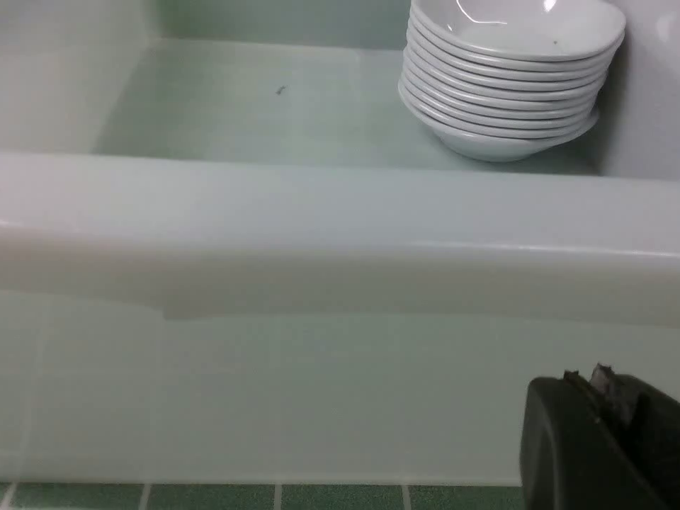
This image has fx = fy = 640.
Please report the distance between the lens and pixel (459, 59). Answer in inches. About 15.2 inches
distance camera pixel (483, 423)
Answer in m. About 0.196 meters
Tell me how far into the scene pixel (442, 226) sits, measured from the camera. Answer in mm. About 123 millimeters
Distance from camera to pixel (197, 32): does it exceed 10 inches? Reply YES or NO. YES
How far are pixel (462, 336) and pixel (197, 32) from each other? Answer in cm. About 49.5 centimeters
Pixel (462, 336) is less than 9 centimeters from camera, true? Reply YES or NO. NO
